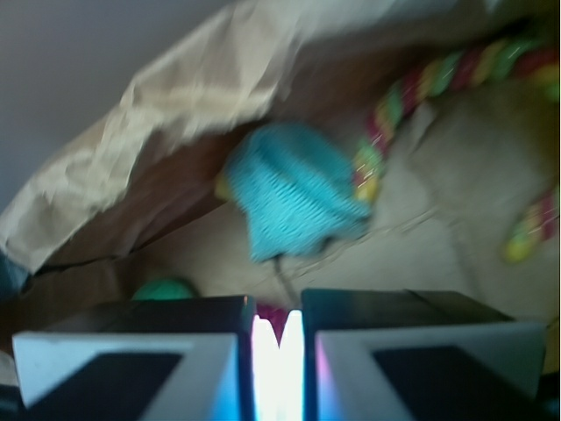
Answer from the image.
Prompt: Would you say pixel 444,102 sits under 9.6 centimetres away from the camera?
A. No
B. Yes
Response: A

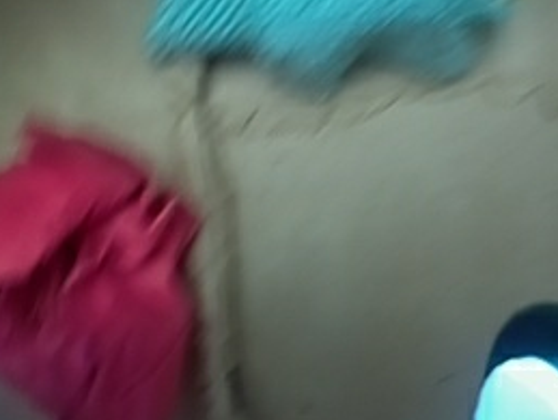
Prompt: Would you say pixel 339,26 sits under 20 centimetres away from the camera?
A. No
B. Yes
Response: B

